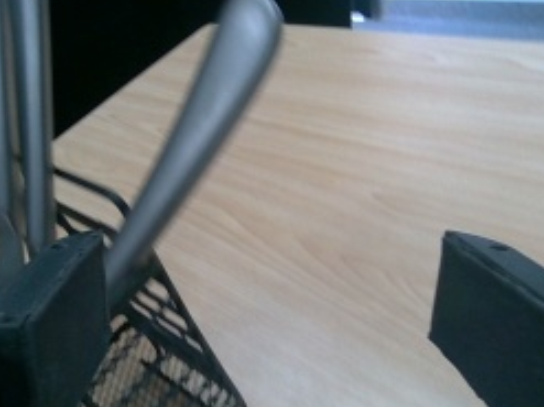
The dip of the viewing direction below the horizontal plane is 42°.
